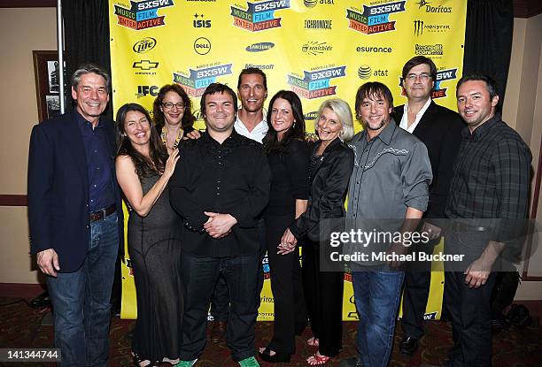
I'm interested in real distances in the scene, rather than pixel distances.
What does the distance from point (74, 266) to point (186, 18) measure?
227cm

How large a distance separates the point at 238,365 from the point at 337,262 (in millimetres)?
1171

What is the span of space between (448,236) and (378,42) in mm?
1833

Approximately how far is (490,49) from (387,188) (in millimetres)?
2083

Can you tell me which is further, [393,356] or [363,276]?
[393,356]

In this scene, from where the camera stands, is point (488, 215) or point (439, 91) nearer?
point (488, 215)

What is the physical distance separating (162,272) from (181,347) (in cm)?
57

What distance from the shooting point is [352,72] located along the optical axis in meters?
3.38

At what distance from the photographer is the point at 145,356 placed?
261 cm

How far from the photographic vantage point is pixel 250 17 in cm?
330

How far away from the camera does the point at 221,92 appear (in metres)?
2.33

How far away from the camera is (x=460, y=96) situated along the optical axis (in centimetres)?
231

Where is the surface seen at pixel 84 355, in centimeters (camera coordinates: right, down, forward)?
(-112, 104, 224)

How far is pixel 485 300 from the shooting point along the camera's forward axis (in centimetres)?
225

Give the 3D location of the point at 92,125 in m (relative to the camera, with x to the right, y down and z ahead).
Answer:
(-1.11, -0.37, 2.32)

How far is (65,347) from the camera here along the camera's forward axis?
218 centimetres

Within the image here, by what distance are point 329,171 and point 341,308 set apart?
975 millimetres

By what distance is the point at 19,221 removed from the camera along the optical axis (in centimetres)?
378

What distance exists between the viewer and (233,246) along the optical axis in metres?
2.40

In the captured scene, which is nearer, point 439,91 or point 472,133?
point 472,133

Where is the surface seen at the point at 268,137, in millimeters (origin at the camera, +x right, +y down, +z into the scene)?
(-16, -326, 2635)
